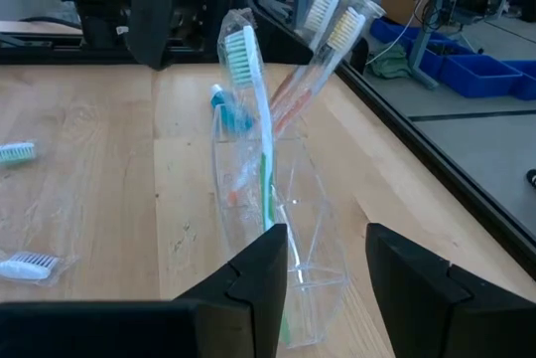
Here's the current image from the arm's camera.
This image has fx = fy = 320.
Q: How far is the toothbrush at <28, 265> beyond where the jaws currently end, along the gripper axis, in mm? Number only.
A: 84
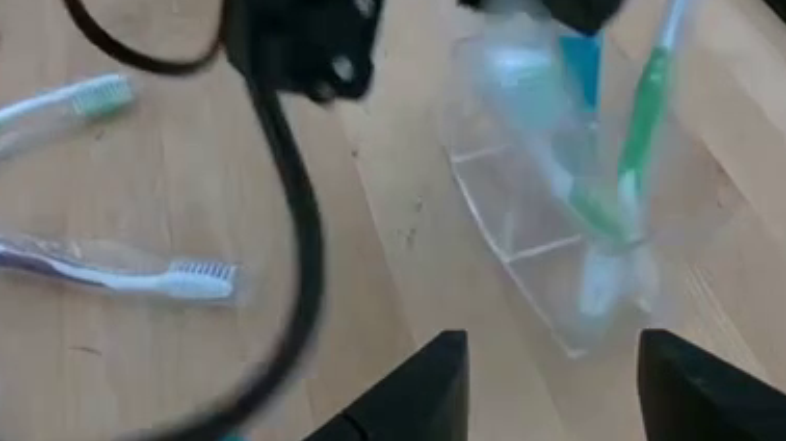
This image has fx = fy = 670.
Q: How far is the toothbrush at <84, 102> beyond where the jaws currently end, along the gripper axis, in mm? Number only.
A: 255
